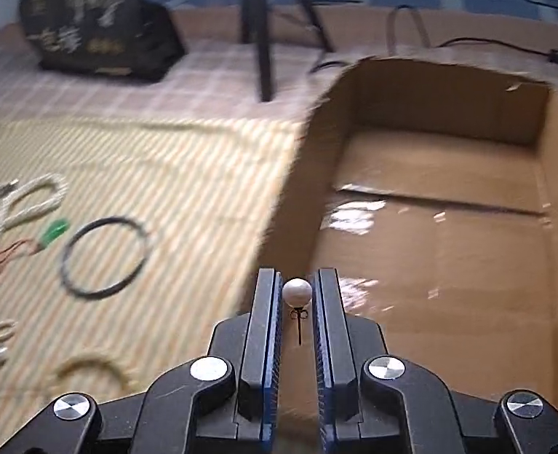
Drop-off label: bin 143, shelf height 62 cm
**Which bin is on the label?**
Bin 143

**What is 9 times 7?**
9 times 7 is 63.

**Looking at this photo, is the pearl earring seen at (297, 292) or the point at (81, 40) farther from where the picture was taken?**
The point at (81, 40).

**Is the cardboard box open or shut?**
Open at the top

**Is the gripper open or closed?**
Nearly closed, gripping something small

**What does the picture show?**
A gripper holds a small white bead-like piece with a dark stem near a cardboard box, beside a striped cloth with ring-shaped items on it.

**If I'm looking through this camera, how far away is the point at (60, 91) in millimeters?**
477 millimeters.

